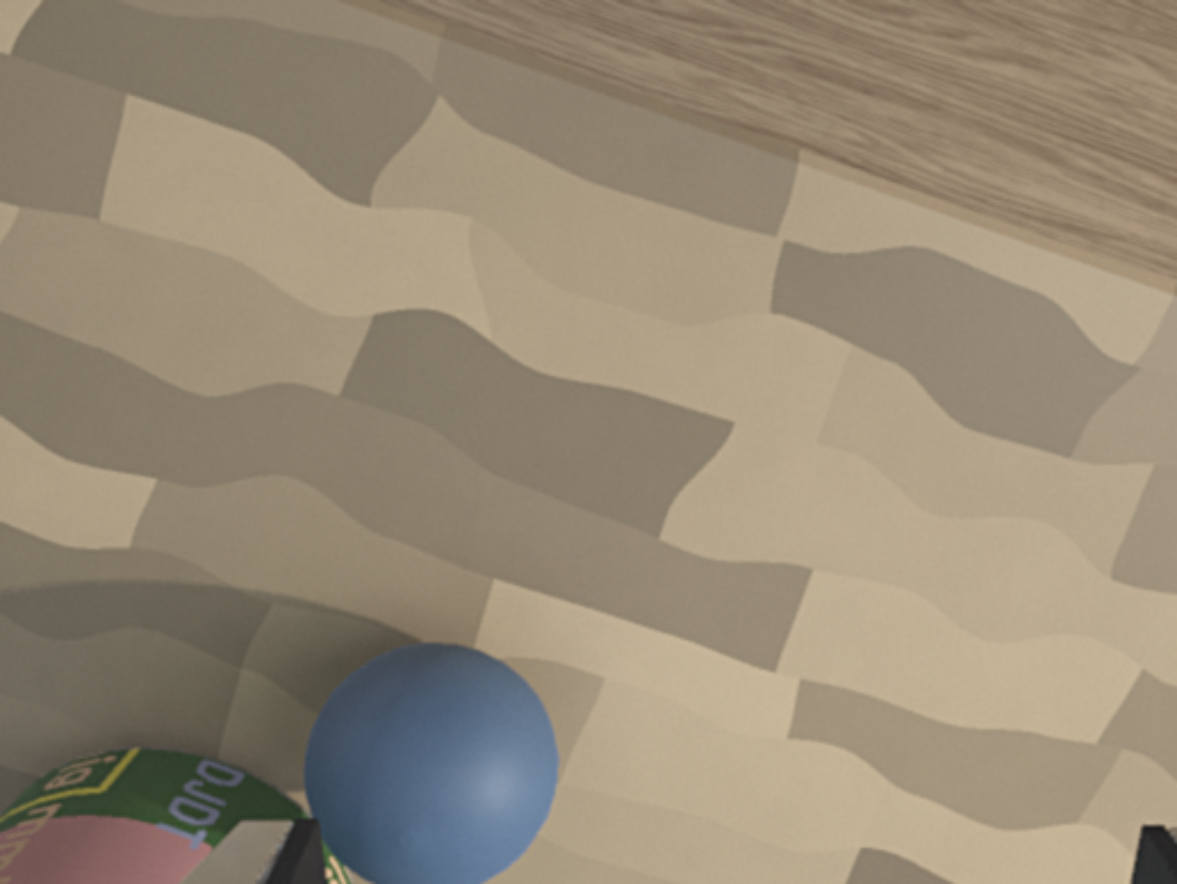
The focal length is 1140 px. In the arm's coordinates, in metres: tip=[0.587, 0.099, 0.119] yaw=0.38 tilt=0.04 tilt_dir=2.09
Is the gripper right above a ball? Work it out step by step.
Ball: at (431, 768)
Going straight down, the gripper lands at: (700, 480)
Error right in the image ≈ -0.042 m
Error up in the image ≈ -0.034 m
Image right, in the arm's axes = (cos(yaw), sin(yaw)) = (cos(0.38), sin(0.38)) = (0.929, 0.371)
Image up, in the arm's axes = (-sin(yaw), cos(yaw)) = (-0.371, 0.929)
Move = error right × image right + error up × image up = -0.042 × (0.929, 0.371) + (-0.034) × (-0.371, 0.929) = (-0.026, -0.047) m
Target = tip + move = (0.587, 0.099) + (-0.026, -0.047) = (0.561, 0.052) m
Length of the move = √((-0.026)² + (-0.047)²) = 0.054 m
Lined up (within 0.02 m)? 0.054 ≥ 0.02, so no
